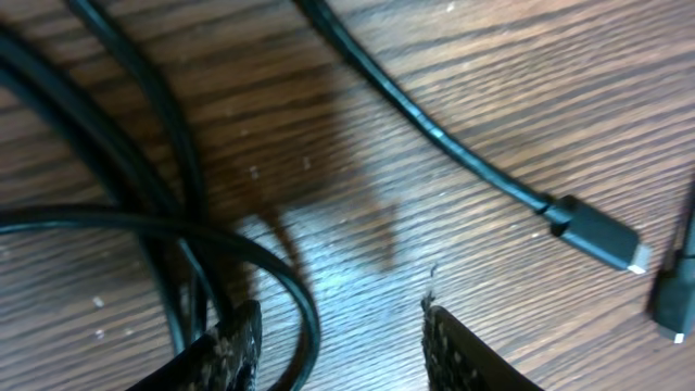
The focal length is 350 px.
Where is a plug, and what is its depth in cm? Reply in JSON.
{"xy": [582, 226], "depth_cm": 9.6}
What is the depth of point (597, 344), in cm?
15.0
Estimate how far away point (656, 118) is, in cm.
10.6
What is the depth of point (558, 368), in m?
0.151
